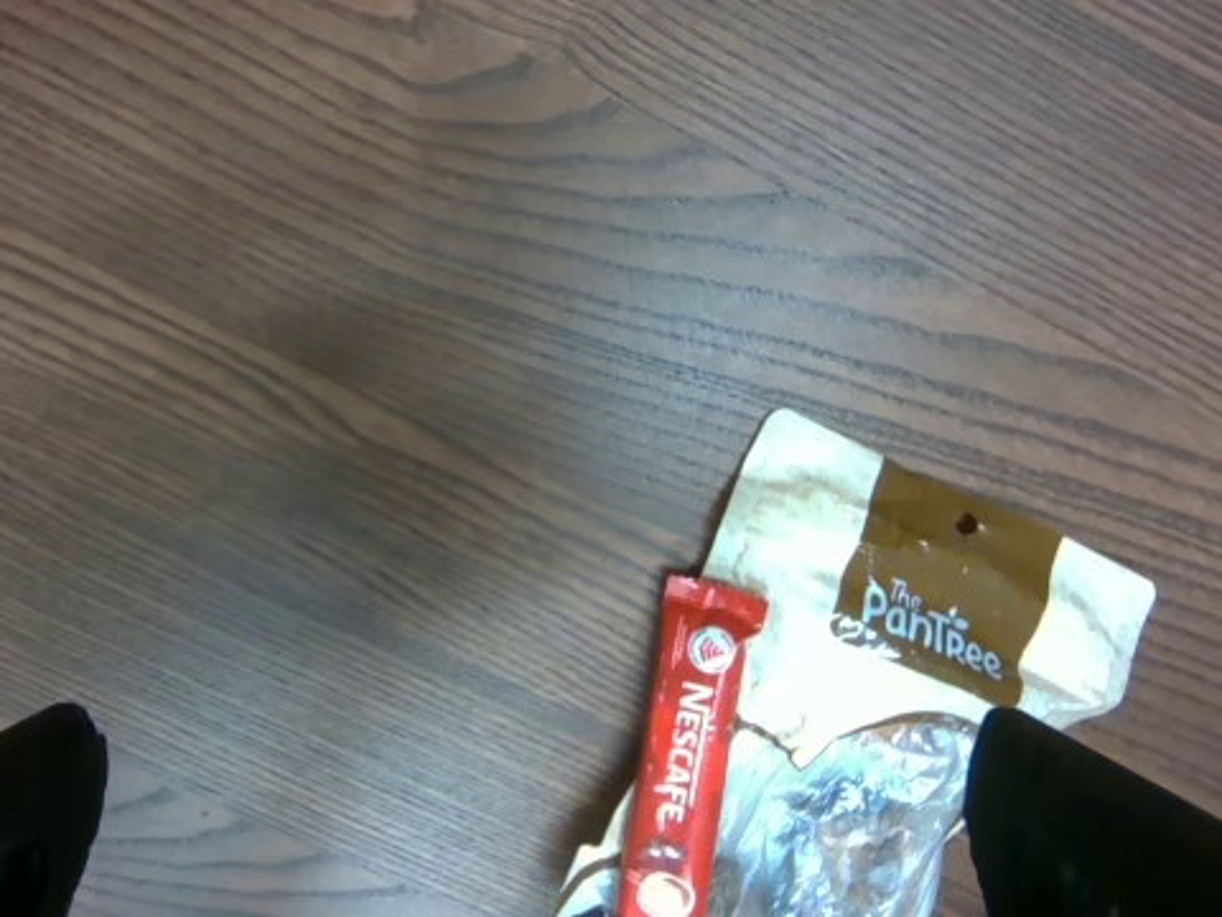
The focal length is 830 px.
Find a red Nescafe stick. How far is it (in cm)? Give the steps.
Pixel: (714, 615)
Opposite edges: (646, 745), (726, 758)
Size in pixels = √((726 - 646)² + (758 - 745)²) = 81 px
Actual size ≈ 2.7 cm
Distance from the camera = focal length × actual size / size in pixels = 830 × 2.7 / 81 = 27.7 cm
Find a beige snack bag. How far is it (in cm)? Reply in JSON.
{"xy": [950, 612], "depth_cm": 27.7}
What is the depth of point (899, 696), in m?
0.276
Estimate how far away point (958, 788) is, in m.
0.091
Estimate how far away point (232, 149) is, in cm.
26.3
